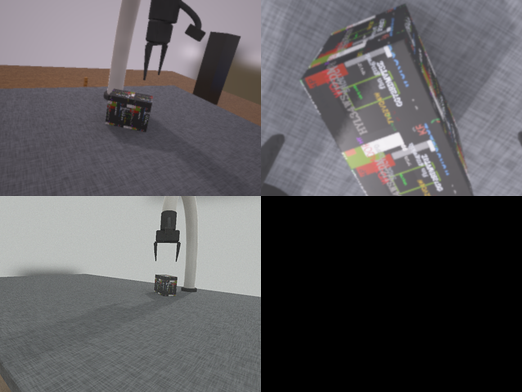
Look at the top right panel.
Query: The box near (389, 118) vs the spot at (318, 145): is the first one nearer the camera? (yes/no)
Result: Yes.
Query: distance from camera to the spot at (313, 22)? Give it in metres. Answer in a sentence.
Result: The estimated depth of the spot at (313, 22) from the camera is 0.285 metres.
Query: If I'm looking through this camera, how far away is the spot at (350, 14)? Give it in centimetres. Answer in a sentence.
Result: The spot at (350, 14) lies at roughly 28.0 centimetres from the camera.
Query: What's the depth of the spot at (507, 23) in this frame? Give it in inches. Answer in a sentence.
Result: The z-distance from the camera to the spot at (507, 23) is 10.9 inches.
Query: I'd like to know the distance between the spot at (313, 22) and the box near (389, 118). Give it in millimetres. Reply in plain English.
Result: Straight-line distance, the spot at (313, 22) to the box near (389, 118): 121 millimetres.
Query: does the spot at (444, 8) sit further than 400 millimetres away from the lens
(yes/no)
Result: No.
